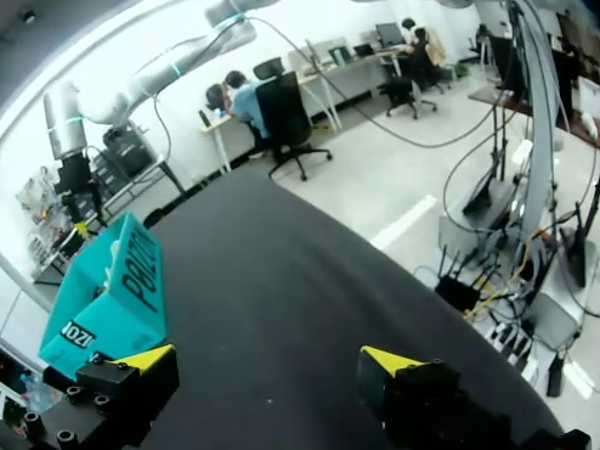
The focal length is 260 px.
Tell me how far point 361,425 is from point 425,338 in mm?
128

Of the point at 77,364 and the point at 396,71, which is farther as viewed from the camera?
the point at 396,71

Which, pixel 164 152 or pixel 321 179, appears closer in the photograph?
pixel 321 179

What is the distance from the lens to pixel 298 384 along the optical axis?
277 millimetres

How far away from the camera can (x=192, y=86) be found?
8.446 feet

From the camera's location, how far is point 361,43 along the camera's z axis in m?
3.252

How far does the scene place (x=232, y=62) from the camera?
2.667m

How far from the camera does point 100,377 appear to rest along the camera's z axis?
0.050 meters

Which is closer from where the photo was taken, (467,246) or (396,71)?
(467,246)

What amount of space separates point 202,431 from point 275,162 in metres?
2.782

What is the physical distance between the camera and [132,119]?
2364 mm

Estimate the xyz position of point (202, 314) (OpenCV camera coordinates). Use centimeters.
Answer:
(-17.9, 16.4, 42.9)

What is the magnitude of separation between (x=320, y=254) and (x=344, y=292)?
97mm

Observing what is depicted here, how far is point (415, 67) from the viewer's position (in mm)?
2770

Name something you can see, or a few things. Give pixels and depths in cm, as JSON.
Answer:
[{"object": "distant shoebox", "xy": [112, 296], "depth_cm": 32.4}]

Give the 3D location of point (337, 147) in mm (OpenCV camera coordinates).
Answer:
(408, -829, 2659)

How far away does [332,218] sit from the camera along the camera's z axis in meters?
0.512

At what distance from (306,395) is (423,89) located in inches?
160.38
